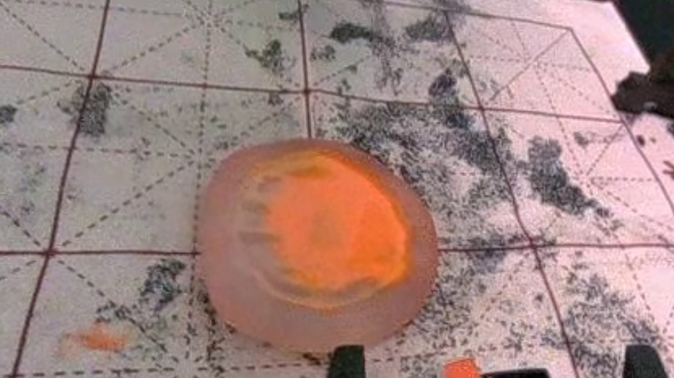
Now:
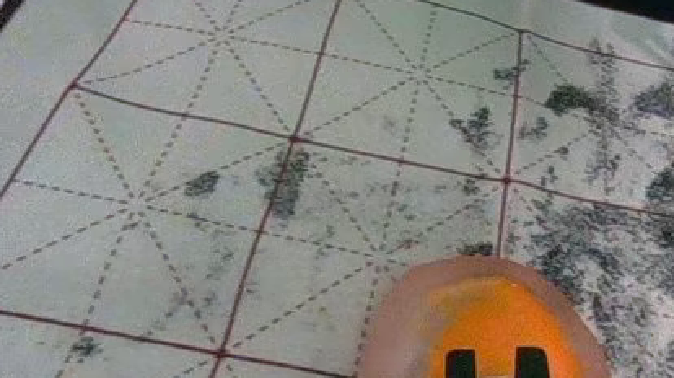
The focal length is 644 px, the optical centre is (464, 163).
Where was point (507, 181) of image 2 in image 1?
[307, 92]
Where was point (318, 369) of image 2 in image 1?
[155, 250]
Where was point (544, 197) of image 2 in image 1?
[343, 101]
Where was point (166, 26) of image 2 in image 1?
out of view
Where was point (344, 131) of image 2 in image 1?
[143, 67]
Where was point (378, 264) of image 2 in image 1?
[199, 163]
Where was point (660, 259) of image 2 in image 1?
[449, 136]
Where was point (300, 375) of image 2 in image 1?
[138, 257]
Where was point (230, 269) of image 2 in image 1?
[45, 181]
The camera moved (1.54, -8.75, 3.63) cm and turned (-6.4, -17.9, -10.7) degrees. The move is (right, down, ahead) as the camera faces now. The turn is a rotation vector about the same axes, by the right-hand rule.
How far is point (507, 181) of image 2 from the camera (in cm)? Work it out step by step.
Match in image 1: (307, 92)
Lens distortion: small
With the camera's turn undone = (307, 92) rotated by (6.4, 17.9, 10.7) degrees = (532, 11)
Shift in y = 11 − 181 = -170 px
Pixels from centre = 11 − 163 = -152 px
Depth = (focal length × move down − pixels from centre × move ahead) / shift = (644 × (-8.75) − (-152) × 3.63) / (-170) = (-5635 − (-551.76)) / (-170) = -5083.24 / (-170) = 29.9 cm
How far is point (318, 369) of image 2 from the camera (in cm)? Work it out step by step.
Match in image 1: (155, 250)
Lens distortion: small
With the camera's turn undone = (155, 250) rotated by (6.4, 17.9, 10.7) degrees = (373, 137)
Shift in y = 137 − 369 = -232 px
Pixels from centre = 137 − 163 = -26 px
Depth = (focal length × move down − pixels from centre × move ahead) / shift = (644 × (-8.75) − (-26) × 3.63) / (-232) = (-5635 − (-94.38)) / (-232) = -5540.62 / (-232) = 23.9 cm
